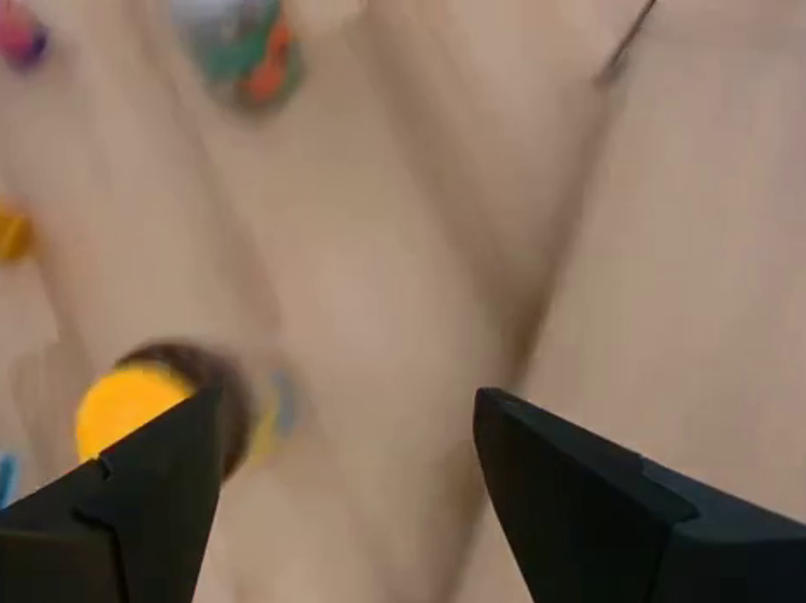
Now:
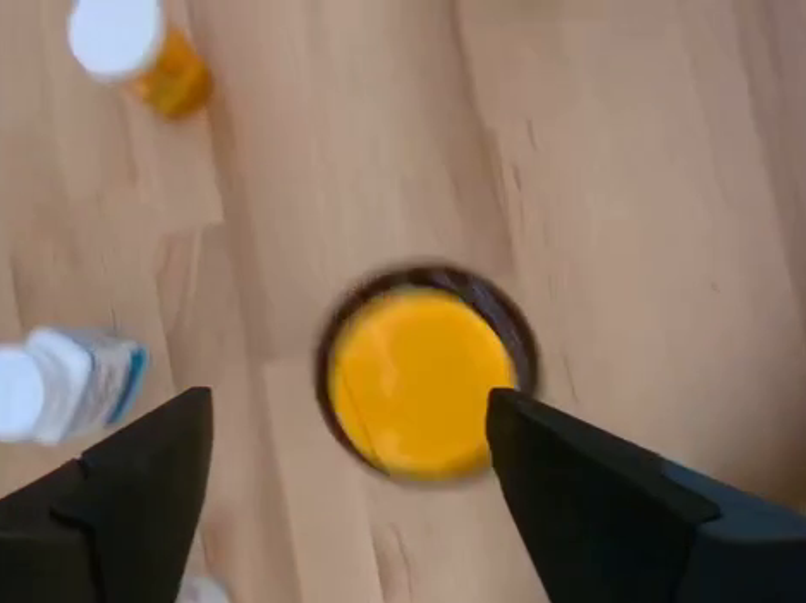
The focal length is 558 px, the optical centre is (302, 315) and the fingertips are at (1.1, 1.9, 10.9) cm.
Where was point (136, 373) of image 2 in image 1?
[8, 477]
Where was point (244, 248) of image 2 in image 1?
[80, 355]
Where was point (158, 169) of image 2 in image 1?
[2, 305]
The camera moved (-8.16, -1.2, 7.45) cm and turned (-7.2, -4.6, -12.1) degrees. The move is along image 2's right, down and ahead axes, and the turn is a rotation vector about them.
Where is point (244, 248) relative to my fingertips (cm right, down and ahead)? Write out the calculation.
In image 1: (80, 355)
Lens distortion: small
Corrected for the turn = (80, 355) rotated by (7.2, 4.6, 12.1) degrees = (133, 243)
Disparity in x = 133 - 244 = -111 px
Pixels from centre = 133 - 302 = -169 px
Depth = (focal length · move right - pixels from centre · move ahead) / disparity = (558 · (-8.16) - (-169) · 7.45) / (-111) = (-4553.28 - (-1259.05)) / (-111) = -3294.23 / (-111) = 29.7 cm
Right of the camera = (x - centre x) · depth / focal length = (244 - 302) · 29.7 / 558 = -3.1 cm
Down from the camera = (y - centre y) · depth / focal length = (248 - 315) · 29.7 / 558 = -3.6 cm
Offset = (right, down, depth) - fingertips = (-3.1, -3.6, 29.7) - (1.1, 1.9, 10.9) = (-4.2, -5.5, 18.8) cm
Between the fingers? no
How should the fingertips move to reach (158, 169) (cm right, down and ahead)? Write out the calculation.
In image 1: (2, 305)
Lens distortion: small
Corrected for the turn = (2, 305) rotated by (7.2, 4.6, 12.1) degrees = (68, 180)
Disparity in x = 68 - 158 = -90 px
Pixels from centre = 68 - 302 = -234 px
Depth = (focal length · move right - pixels from centre · move ahead) / disparity = (558 · (-8.16) - (-234) · 7.45) / (-90) = (-4553.28 - (-1743.3)) / (-90) = -2809.98 / (-90) = 31.2 cm
Right of the camera = (x - centre x) · depth / focal length = (158 - 302) · 31.2 / 558 = -8.1 cm
Down from the camera = (y - centre y) · depth / focal length = (169 - 315) · 31.2 / 558 = -8.2 cm
Offset = (right, down, depth) - fingertips = (-8.1, -8.2, 31.2) - (1.1, 1.9, 10.9) = (-9.2, -10.1, 20.3) cm
Between the fingers? no
